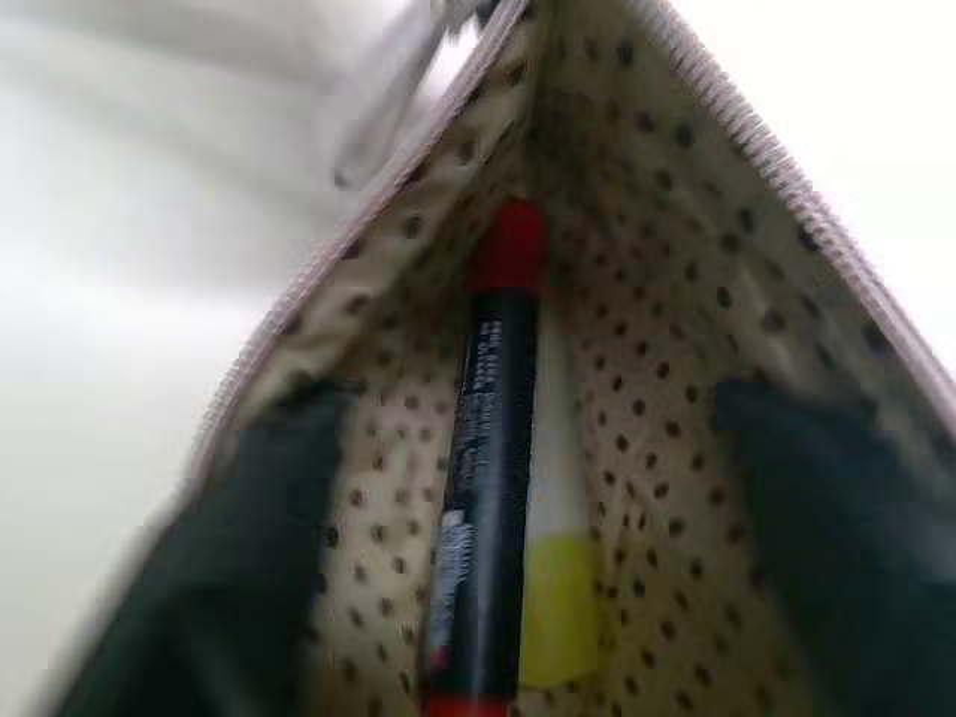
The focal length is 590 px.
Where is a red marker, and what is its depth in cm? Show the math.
Position in the image: (486, 450)
Endpoints: (451, 457), (530, 462)
Size in pixels = √((530 − 451)² + (462 − 457)²) = 79 px
Physical size ≈ 1.7 cm
Distance = focal length × physical size ÷ size in pixels = 590 × 1.7 ÷ 79 = 12.7 cm
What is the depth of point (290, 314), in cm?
8.3
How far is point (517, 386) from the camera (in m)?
0.13
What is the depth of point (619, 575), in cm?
13.7
